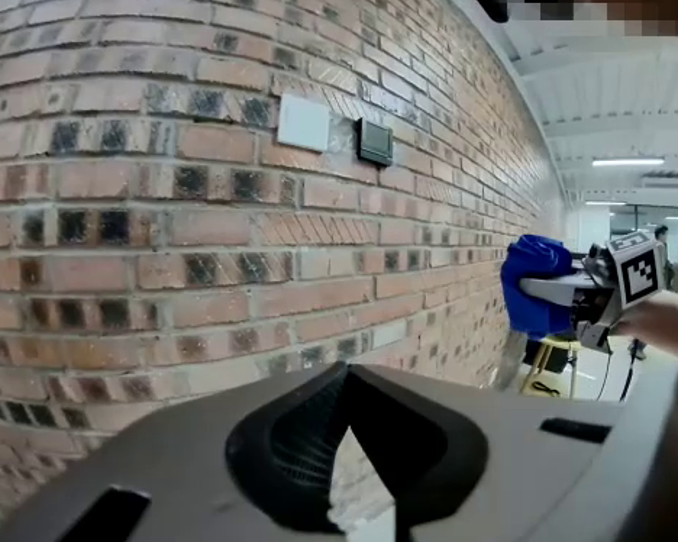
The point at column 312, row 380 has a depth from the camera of 9.1 cm.
